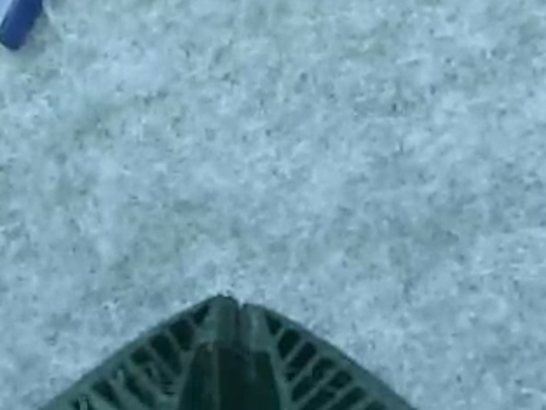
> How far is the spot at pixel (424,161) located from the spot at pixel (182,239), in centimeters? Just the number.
5.3
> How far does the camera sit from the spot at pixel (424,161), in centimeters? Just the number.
15.7
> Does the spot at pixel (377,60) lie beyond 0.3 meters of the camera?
nope
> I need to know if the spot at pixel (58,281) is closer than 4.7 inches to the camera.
nope
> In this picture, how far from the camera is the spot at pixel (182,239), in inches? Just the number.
6.5
